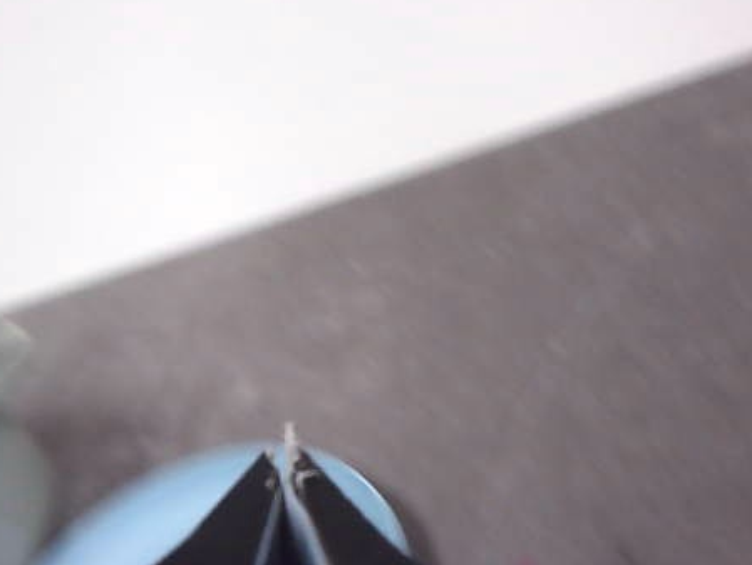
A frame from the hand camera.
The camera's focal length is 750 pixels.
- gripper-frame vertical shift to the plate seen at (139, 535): down by 180 mm
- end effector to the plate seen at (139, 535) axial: 220 mm
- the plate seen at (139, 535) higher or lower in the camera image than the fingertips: lower
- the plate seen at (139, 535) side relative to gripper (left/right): left
